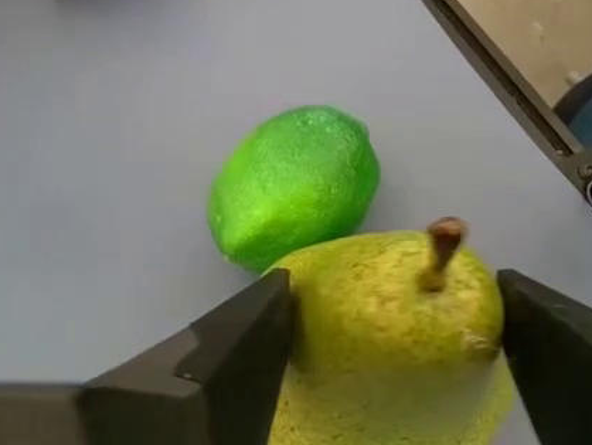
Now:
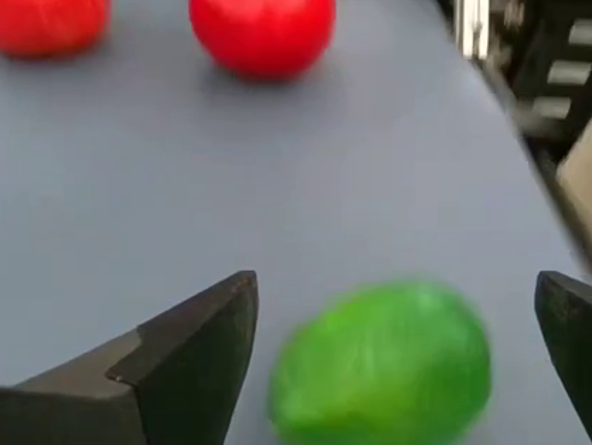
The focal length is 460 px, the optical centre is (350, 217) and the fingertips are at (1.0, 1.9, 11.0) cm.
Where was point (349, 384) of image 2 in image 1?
[262, 203]
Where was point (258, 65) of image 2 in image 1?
out of view
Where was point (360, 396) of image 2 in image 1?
[272, 207]
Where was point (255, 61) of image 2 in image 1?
out of view
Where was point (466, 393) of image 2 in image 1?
[361, 177]
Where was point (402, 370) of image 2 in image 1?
[303, 177]
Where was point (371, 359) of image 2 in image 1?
[274, 177]
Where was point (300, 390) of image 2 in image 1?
[230, 221]
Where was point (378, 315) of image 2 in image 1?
[273, 144]
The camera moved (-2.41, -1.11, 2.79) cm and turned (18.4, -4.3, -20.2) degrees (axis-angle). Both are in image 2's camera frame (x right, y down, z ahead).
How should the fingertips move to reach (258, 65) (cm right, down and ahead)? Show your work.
Match in image 1: out of view, so can't triangulate
Estimated depth ≈ 24.7 cm
Right of the camera = (x - centre x) * depth / focal length = (258 - 350) * 24.7 / 460 = -4.9 cm
Down from the camera = (y - centre y) * depth / focal length = (65 - 217) * 24.7 / 460 = -8.2 cm
From the fingertips = (right, down, depth) - fingertips = (-4.9, -8.2, 24.7) - (1.0, 1.9, 11.0) = (-5.9, -10.1, 13.7) cm
Is that point where the fingertips would close? no
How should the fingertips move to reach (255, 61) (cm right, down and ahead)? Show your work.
Match in image 1: out of view, so can't triangulate
Estimated depth ≈ 24.5 cm
Right of the camera = (x - centre x) * depth / focal length = (255 - 350) * 24.5 / 460 = -5.1 cm
Down from the camera = (y - centre y) * depth / focal length = (61 - 217) * 24.5 / 460 = -8.3 cm
From the fingertips = (right, down, depth) - fingertips = (-5.1, -8.3, 24.5) - (1.0, 1.9, 11.0) = (-6.1, -10.2, 13.5) cm
Is that point where the fingertips would close? no
